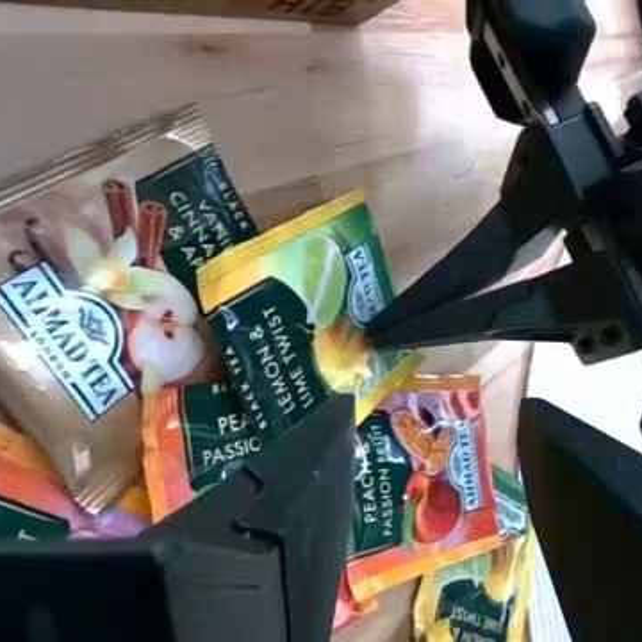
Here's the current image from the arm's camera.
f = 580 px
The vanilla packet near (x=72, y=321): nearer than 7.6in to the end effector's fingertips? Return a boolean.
True

